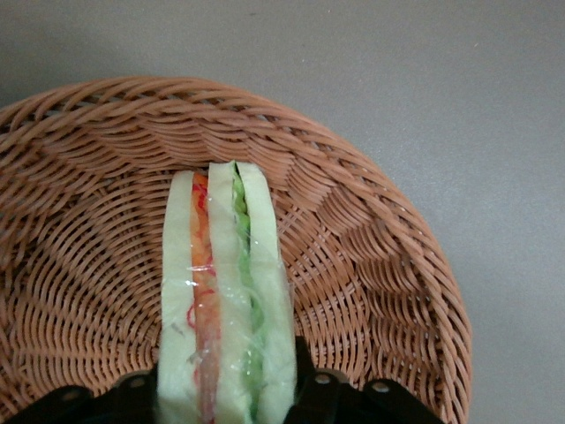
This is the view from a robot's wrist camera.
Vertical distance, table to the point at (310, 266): 17 millimetres
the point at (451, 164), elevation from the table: 0 millimetres
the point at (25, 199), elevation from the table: 29 millimetres
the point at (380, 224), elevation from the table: 41 millimetres
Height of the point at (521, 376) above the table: 0 millimetres
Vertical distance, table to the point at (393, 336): 28 millimetres
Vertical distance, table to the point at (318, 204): 26 millimetres
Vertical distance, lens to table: 203 millimetres
